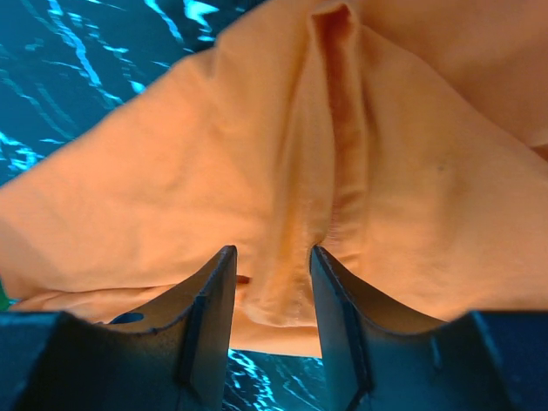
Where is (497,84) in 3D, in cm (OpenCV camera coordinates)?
(6.9, -3.8, 10.5)

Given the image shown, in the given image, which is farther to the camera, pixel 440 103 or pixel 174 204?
pixel 174 204

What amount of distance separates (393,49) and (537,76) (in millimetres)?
42

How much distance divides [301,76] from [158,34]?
7.3cm

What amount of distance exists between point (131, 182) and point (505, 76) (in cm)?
20.2

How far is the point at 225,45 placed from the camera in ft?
0.426

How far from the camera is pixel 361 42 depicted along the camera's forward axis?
0.379 feet

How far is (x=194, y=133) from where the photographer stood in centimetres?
17.4

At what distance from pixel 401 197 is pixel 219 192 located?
0.098m

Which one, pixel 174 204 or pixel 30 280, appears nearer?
pixel 174 204

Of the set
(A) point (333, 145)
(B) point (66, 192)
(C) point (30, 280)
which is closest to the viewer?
(A) point (333, 145)

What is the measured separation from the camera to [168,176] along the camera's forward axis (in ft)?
0.662

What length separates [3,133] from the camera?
25.3cm

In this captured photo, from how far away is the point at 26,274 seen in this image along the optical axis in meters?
0.412

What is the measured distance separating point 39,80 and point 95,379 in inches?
8.73

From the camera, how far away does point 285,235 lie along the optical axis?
174mm

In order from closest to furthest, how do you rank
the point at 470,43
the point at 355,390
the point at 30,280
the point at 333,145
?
1. the point at 355,390
2. the point at 470,43
3. the point at 333,145
4. the point at 30,280

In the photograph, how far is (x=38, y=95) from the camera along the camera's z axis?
0.211m

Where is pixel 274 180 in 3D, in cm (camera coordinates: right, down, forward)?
(0.0, -1.2, 16.5)

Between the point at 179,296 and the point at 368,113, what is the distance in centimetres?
9.3

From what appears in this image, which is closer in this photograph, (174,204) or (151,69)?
(151,69)

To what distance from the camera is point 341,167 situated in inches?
5.69

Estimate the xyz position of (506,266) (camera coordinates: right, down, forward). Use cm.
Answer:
(9.3, 2.4, 13.4)
